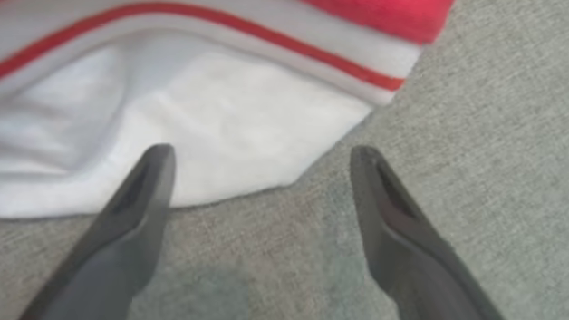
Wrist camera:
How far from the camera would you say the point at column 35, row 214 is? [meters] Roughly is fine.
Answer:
0.09 meters.
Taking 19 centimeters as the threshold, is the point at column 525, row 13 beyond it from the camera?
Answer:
No.
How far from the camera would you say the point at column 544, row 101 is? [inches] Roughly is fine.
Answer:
5 inches.
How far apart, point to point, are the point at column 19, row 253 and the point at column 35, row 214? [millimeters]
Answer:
10 millimeters.
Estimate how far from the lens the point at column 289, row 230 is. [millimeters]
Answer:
111 millimeters.
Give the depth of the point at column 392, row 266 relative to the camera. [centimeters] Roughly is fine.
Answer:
9 centimeters.
